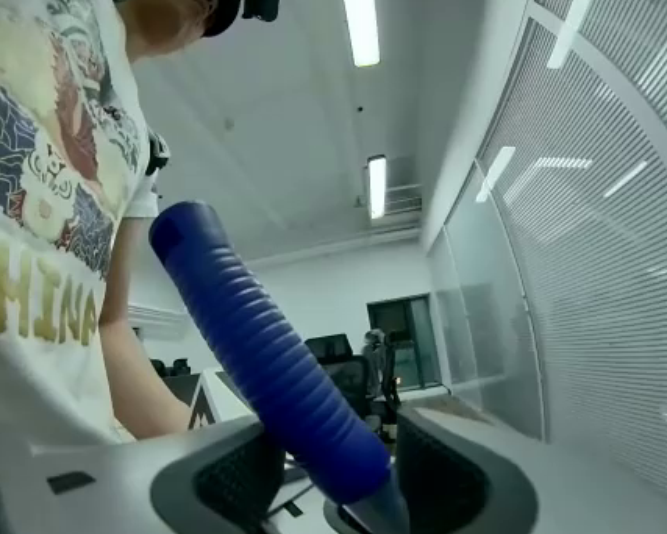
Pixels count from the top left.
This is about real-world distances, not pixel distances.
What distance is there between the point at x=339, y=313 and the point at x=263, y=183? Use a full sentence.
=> Going straight from the point at x=339, y=313 to the point at x=263, y=183 covers 2.51 meters.
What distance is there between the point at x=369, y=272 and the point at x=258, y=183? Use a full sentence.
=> Going straight from the point at x=369, y=272 to the point at x=258, y=183 covers 2.40 meters.
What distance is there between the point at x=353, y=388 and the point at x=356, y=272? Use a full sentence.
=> Going straight from the point at x=353, y=388 to the point at x=356, y=272 covers 3.11 meters.
